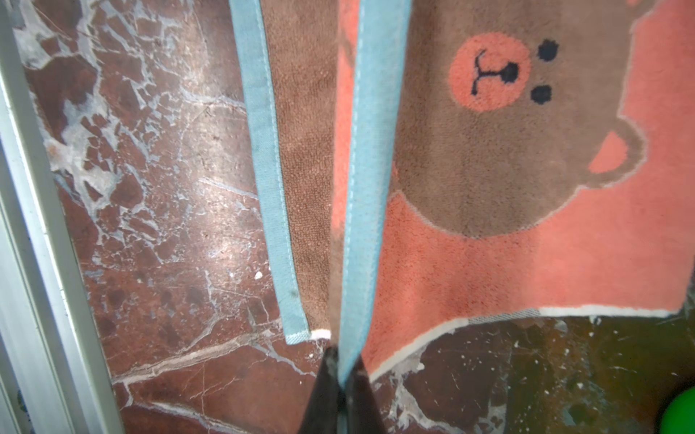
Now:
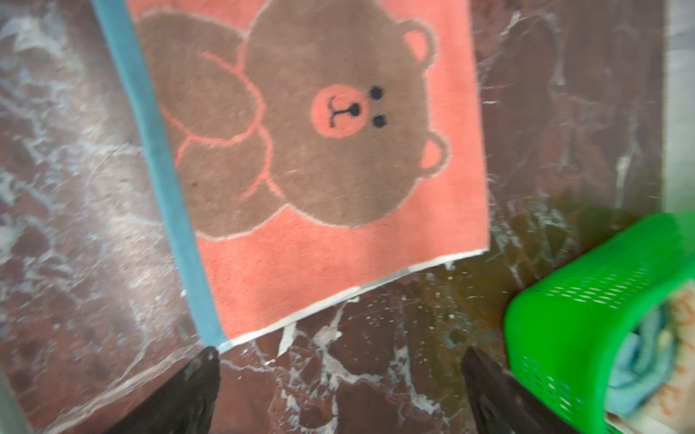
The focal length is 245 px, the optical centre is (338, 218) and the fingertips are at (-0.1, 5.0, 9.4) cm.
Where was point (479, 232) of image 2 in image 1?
[671, 284]
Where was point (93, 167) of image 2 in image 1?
[190, 119]
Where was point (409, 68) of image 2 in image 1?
[608, 16]
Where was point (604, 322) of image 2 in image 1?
out of view
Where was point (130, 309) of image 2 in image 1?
[205, 280]
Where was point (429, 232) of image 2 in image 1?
[579, 266]
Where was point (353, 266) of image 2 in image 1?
[462, 289]
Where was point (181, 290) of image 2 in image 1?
[255, 271]
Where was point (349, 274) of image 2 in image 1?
[456, 299]
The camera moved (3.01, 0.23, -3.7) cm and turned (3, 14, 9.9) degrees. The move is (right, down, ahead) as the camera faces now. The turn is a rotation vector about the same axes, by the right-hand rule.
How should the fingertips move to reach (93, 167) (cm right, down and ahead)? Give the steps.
In image 1: (190, 119)
Lens distortion: small
Without the rotation = (190, 119) rotated by (-3, -14, -9.9) degrees = (78, 152)
Shift in x = 78 − 93 = -15 px
Pixels from centre = 78 − 338 = -260 px
Depth = (focal length × move right − pixels from centre × move ahead) / shift = (245 × 3.01 − (-260) × (-3.7)) / (-15) = (737.45 − 962) / (-15) = -224.55 / (-15) = 15.0 cm
Right of the camera = (x − centre x) × depth / focal length = (93 − 338) × 15.0 / 245 = -15.0 cm
Down from the camera = (y − centre y) × depth / focal length = (167 − 218) × 15.0 / 245 = -3.1 cm
Offset = (right, down, depth) − fingertips = (-15.0, -3.1, 15.0) − (-0.1, 5.0, 9.4) = (-14.9, -8.1, 5.6) cm
Between the fingers? no
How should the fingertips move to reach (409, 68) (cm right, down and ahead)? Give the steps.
In image 1: (608, 16)
Lens distortion: small
Without the rotation = (608, 16) rotated by (-3, -14, -9.9) degrees = (468, 40)
Shift in x = 468 − 409 = 59 px
Pixels from centre = 468 − 338 = 130 px
Depth = (focal length × move right − pixels from centre × move ahead) / shift = (245 × 3.01 − 130 × (-3.7)) / 59 = (737.45 − (-481)) / 59 = 1218.45 / 59 = 20.7 cm
Right of the camera ≈ 6.0 cm
Down from the camera ≈ -11.9 cm
Offset = (right, down, depth) − fingertips = (6.0, -11.9, 20.7) − (-0.1, 5.0, 9.4) = (6.1, -16.9, 11.3) cm
Between the fingers? no
